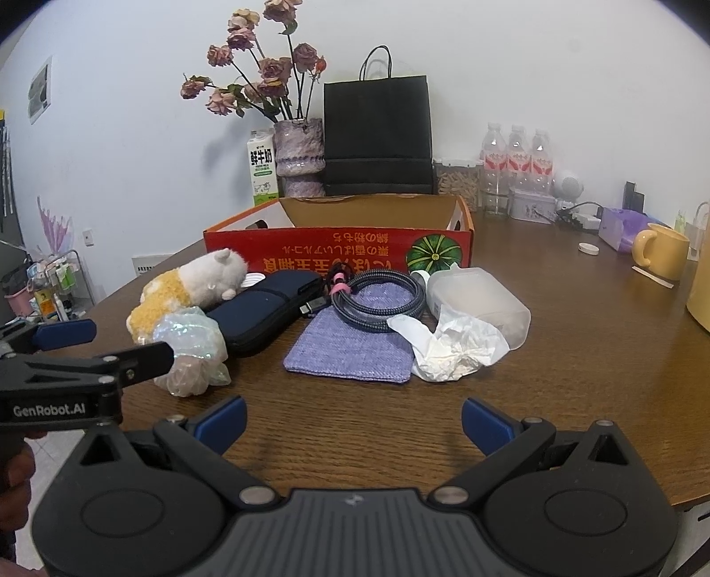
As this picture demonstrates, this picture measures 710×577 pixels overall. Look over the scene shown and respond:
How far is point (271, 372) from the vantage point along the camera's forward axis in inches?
9.99

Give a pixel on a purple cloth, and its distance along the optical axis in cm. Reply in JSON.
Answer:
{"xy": [351, 346], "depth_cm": 27.4}

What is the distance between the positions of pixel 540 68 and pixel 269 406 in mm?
941

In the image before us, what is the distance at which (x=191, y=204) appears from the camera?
40.40 inches

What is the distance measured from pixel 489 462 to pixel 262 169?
90.4 centimetres

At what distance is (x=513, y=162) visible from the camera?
0.674m

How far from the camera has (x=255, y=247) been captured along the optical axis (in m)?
0.383

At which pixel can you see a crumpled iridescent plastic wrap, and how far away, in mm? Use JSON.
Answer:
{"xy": [193, 351], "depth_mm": 207}

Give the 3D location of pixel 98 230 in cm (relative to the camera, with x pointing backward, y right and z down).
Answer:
(-121.9, -127.1, -44.4)

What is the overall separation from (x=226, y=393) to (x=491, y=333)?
0.199m

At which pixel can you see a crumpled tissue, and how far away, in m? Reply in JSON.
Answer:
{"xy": [448, 346], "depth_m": 0.234}

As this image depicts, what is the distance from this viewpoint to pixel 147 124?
2.943 feet

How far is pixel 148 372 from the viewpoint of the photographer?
14.8 cm

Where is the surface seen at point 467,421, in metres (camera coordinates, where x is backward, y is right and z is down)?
(-0.127, 0.046, 0.042)

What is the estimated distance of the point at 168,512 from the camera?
4.5 cm

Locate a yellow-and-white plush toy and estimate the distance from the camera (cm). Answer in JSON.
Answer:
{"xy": [187, 289], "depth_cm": 29.3}

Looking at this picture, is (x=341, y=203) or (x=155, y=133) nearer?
(x=341, y=203)

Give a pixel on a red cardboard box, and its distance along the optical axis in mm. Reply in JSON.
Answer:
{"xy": [337, 255], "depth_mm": 363}

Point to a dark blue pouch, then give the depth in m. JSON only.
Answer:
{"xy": [266, 311], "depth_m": 0.284}

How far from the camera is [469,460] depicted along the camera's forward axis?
17.2 centimetres

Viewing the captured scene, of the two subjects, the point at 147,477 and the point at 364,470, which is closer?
the point at 147,477

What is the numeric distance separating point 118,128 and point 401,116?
3.836 feet

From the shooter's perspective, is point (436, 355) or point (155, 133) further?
point (155, 133)
